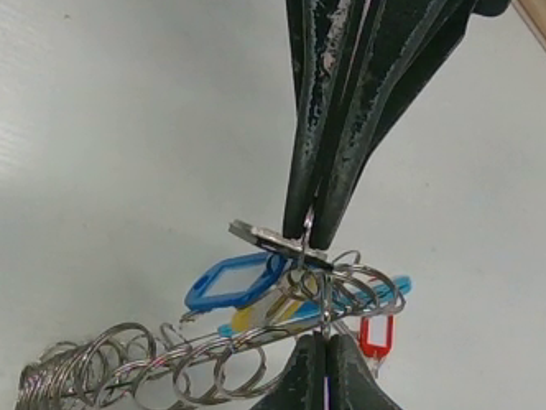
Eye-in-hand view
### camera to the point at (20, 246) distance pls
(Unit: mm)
289

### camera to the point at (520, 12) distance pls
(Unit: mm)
510

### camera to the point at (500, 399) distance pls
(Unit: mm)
413

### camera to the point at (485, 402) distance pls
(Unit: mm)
406

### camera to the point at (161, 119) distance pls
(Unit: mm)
336

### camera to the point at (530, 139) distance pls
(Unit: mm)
487

